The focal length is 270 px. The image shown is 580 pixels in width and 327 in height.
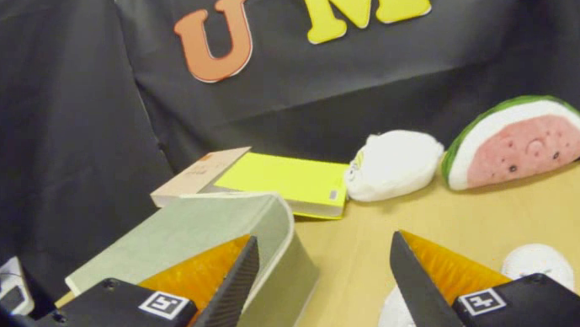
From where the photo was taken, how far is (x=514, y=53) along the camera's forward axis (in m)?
0.469

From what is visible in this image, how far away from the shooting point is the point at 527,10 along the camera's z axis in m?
0.382

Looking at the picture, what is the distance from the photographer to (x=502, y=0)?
0.405 m

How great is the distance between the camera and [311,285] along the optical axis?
12.63 inches

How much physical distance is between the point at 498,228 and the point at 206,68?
0.952 metres

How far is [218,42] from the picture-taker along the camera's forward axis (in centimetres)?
81.2

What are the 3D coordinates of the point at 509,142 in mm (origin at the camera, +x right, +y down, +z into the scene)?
(341, -23, 322)

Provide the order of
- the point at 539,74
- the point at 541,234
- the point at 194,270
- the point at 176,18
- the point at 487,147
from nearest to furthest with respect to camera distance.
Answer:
the point at 194,270
the point at 541,234
the point at 487,147
the point at 539,74
the point at 176,18

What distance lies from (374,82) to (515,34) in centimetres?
44.6

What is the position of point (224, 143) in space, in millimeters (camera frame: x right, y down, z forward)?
(-234, -75, 945)

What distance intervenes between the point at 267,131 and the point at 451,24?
0.663m

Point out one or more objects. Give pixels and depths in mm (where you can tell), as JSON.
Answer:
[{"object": "watermelon-slice plush", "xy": [520, 144], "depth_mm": 311}, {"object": "white plush toy", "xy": [393, 166], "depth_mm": 432}, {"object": "pale green storage box", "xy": [275, 313]}, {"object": "yellow-covered book", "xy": [284, 180], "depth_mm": 530}]

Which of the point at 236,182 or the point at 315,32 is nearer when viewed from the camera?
the point at 236,182

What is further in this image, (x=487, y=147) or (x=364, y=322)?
(x=487, y=147)

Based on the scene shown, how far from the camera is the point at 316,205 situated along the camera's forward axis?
47.2cm

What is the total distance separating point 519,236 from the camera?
9.49 inches

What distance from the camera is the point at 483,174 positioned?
1.191 ft

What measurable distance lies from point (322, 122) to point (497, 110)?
0.511 m
